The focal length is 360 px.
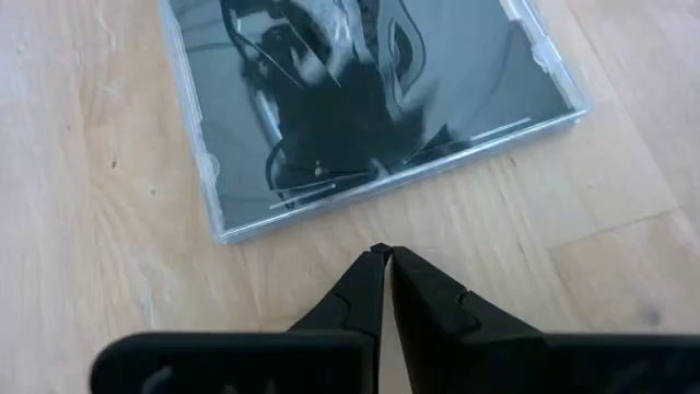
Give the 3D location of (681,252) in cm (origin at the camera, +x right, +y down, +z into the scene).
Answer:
(10.1, 1.6, 10.7)

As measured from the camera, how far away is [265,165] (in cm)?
12.1

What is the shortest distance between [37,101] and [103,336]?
0.093 metres

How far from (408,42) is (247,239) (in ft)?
0.298

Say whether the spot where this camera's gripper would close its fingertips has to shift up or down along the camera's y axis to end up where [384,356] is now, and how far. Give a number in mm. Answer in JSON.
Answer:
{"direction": "down", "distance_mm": 28}

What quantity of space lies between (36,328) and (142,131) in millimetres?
72

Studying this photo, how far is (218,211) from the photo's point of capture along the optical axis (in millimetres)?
117

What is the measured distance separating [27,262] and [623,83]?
0.700 feet

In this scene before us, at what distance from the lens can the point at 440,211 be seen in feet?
0.376

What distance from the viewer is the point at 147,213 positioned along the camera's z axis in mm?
120

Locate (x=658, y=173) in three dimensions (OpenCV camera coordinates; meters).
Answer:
(0.099, -0.008, 0.114)

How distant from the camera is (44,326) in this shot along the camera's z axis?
0.369 feet

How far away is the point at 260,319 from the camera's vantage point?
11.0 cm

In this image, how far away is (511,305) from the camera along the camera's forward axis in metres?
0.106

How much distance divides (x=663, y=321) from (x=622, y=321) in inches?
0.44

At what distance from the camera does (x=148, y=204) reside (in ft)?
0.397

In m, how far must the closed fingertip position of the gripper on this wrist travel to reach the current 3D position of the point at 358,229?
0.014

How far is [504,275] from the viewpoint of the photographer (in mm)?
109

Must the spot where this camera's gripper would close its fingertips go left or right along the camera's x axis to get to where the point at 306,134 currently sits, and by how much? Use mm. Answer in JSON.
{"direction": "left", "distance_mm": 26}

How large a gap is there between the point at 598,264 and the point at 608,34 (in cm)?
8.4

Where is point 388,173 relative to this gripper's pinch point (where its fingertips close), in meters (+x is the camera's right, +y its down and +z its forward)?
(0.001, -0.027, 0.008)

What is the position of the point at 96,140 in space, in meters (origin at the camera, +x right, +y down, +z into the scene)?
(-0.093, -0.021, 0.128)
